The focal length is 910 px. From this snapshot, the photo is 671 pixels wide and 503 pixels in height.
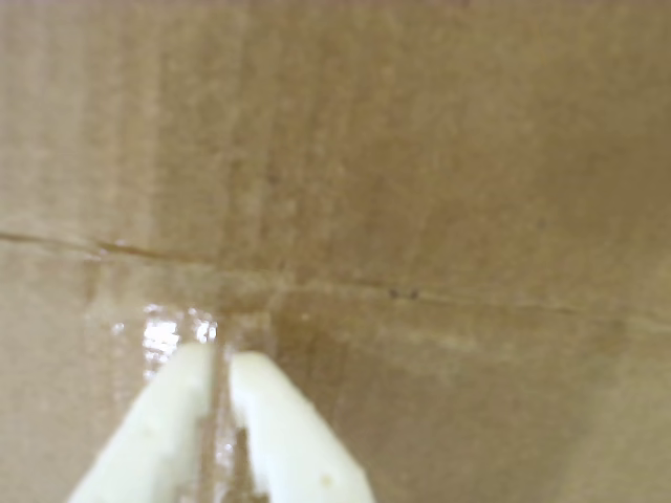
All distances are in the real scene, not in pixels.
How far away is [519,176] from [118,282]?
4.2 cm

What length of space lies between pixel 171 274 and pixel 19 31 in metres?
0.027

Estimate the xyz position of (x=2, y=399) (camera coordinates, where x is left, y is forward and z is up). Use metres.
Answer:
(0.035, 0.096, -0.017)

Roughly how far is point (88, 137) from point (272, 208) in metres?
0.019

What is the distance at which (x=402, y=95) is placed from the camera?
3.55 inches

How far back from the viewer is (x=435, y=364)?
0.099 m

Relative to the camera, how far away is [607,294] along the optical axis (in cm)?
9.9

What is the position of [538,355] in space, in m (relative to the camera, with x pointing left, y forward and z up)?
(-0.022, 0.100, -0.013)

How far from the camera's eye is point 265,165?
9.1 centimetres

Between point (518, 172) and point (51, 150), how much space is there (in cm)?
4.7

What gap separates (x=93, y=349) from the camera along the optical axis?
0.312 feet

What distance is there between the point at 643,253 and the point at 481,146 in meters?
0.022

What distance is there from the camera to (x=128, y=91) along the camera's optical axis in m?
0.088

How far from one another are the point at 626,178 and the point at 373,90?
0.093 ft

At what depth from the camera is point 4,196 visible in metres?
0.090

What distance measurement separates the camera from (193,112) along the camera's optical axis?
0.089 meters

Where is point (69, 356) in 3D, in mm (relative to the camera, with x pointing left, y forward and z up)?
(28, 95, -12)

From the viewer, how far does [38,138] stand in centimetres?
8.9
